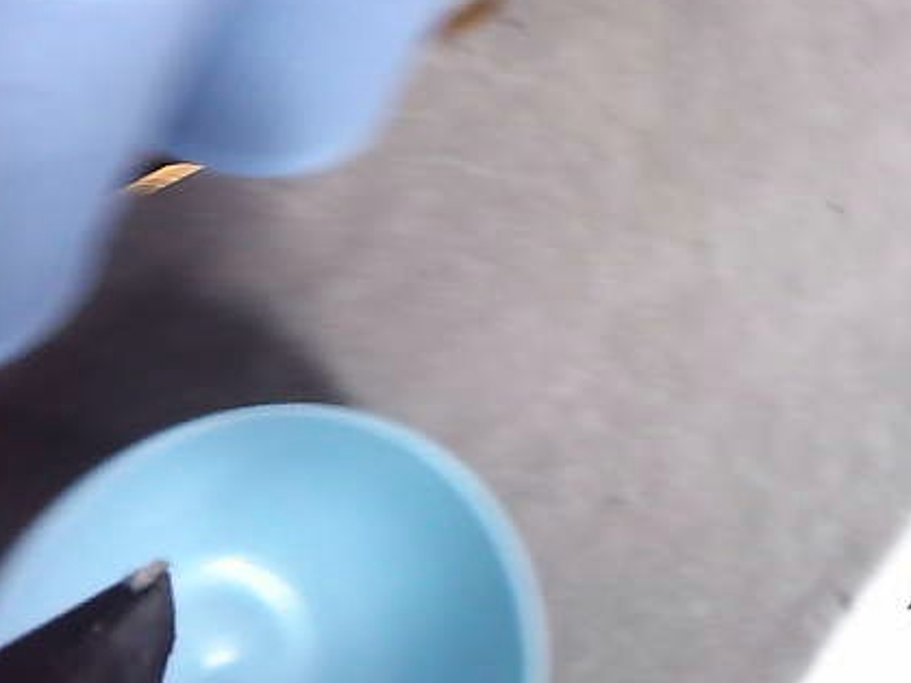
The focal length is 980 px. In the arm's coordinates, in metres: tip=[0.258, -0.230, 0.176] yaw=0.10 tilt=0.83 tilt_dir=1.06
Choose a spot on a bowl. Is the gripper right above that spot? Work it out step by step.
Bowl: at (325, 666)
Going straight down, the gripper lands at: (232, 624)
Error right in the image: about 0.024 m
Error up in the image: about -0.009 m
Image right, in the arm's axes = (cos(yaw), sin(yaw)) = (cos(0.10), sin(0.10)) = (0.995, 0.100)
Image up, in the arm's axes = (-sin(yaw), cos(yaw)) = (-0.100, 0.995)
Move = error right * image right + error up * image up = 0.024 * (0.995, 0.100) + (-0.009) * (-0.100, 0.995) = (0.025, -0.007) m
Target = tip + move = (0.258, -0.230) + (0.025, -0.007) = (0.283, -0.237) m
Distance to move = sqrt(0.025^2 + (-0.007)^2) = 0.026 m
Lined up (within 0.02 m)? 0.026 >= 0.02, so no
